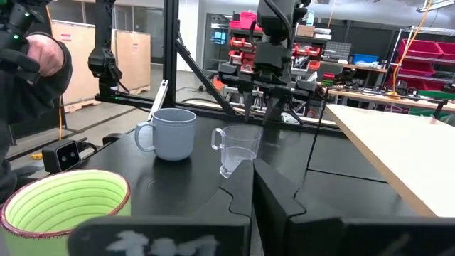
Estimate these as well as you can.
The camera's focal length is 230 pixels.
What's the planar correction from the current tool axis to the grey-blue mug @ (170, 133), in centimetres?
12.1cm to the left, 10.6cm down.
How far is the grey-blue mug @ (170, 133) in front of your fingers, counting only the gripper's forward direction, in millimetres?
312mm.
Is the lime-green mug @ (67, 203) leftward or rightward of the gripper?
Left.
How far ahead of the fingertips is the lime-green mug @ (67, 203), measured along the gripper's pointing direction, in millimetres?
82mm.
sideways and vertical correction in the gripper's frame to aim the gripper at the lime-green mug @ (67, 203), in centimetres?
16.3cm to the left, 8.6cm down.
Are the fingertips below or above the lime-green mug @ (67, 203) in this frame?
Above.
